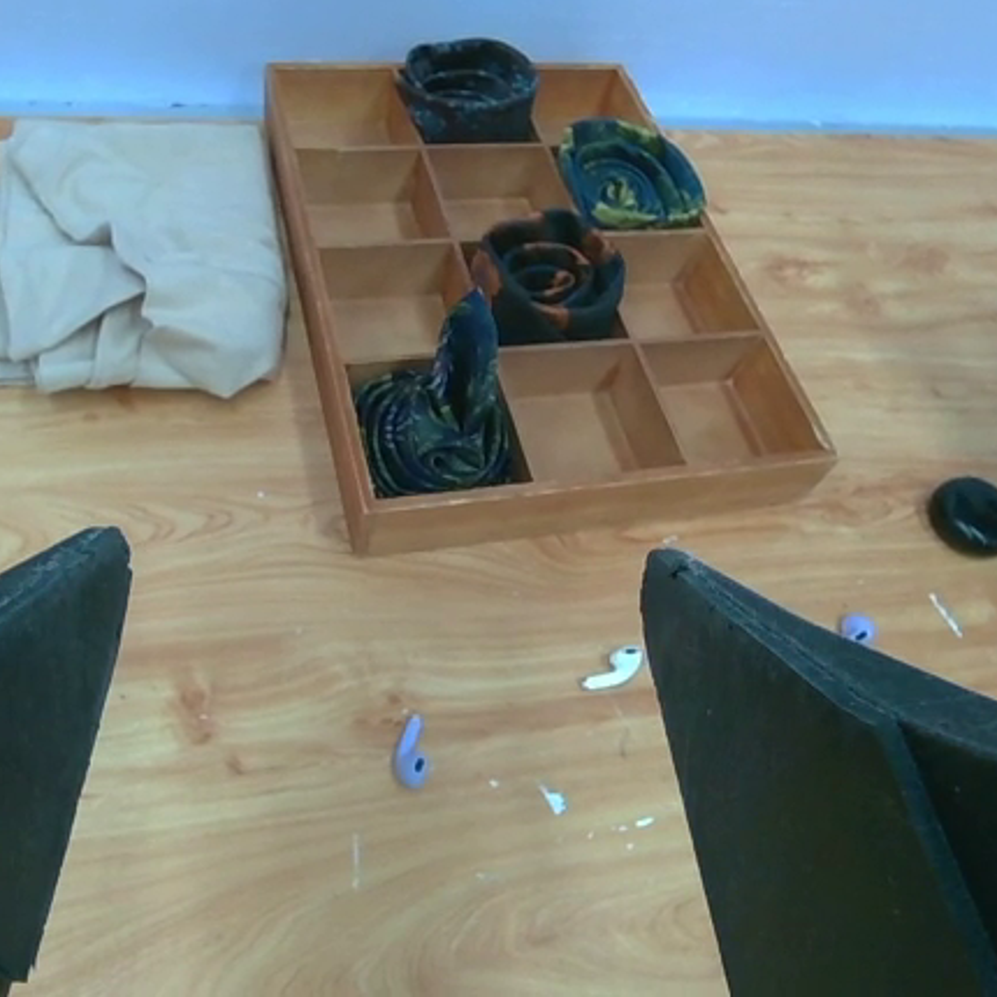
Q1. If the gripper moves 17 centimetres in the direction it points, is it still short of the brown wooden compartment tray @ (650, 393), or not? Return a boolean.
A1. true

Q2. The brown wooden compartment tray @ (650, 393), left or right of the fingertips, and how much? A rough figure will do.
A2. right by 0.14 metres

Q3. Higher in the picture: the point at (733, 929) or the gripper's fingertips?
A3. the gripper's fingertips

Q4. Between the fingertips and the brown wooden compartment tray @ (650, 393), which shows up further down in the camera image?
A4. the fingertips

